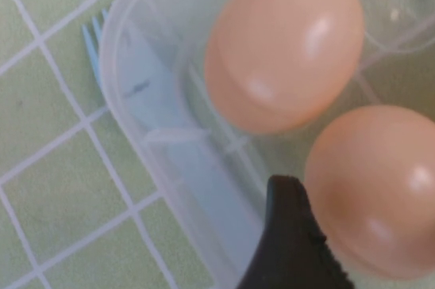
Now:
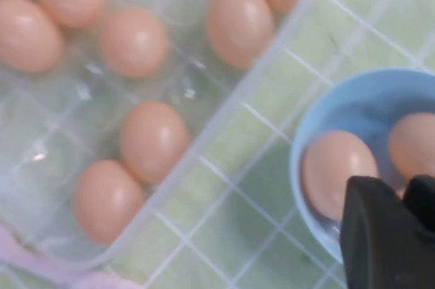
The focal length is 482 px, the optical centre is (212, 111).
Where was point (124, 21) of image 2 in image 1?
out of view
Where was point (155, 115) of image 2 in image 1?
out of view
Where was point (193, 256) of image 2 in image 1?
out of view
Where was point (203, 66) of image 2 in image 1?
out of view
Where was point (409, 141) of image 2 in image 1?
out of view
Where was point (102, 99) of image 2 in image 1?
out of view
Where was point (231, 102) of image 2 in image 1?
out of view
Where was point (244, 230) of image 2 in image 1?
out of view
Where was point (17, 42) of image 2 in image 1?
out of view
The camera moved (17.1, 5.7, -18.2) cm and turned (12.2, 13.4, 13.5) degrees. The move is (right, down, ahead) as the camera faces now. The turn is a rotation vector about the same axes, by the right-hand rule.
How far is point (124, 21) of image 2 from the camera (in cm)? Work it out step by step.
In image 1: out of view, so can't triangulate
Depth: about 30.4 cm
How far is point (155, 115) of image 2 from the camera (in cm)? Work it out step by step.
In image 1: out of view, so can't triangulate
Depth: about 29.6 cm
